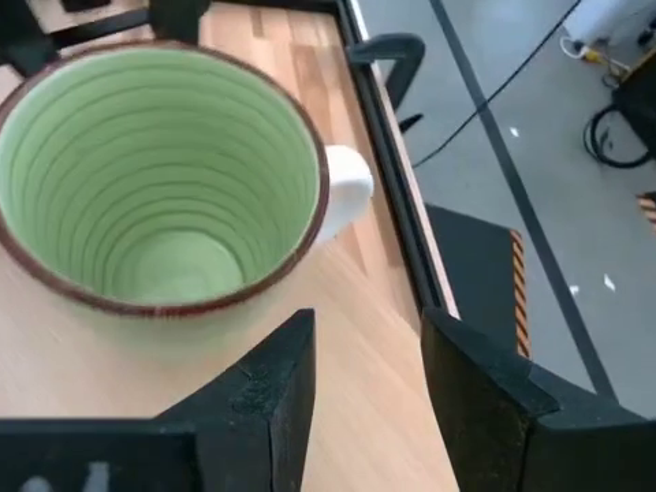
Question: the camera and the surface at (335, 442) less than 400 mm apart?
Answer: yes

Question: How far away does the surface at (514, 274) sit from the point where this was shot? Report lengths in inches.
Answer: 58.3 in

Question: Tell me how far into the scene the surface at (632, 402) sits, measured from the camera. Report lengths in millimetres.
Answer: 1422 mm

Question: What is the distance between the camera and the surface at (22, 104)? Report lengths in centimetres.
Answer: 12.0 cm

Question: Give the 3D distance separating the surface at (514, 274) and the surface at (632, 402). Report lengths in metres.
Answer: 0.559 m

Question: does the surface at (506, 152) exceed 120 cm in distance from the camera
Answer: yes

